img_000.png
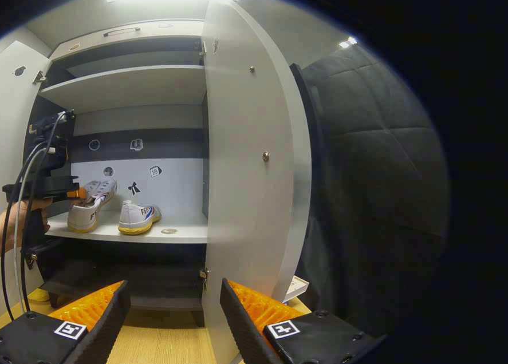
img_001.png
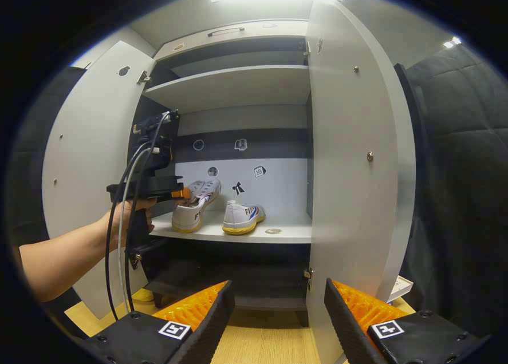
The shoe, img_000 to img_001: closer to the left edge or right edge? right edge
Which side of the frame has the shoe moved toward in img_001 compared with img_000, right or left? right
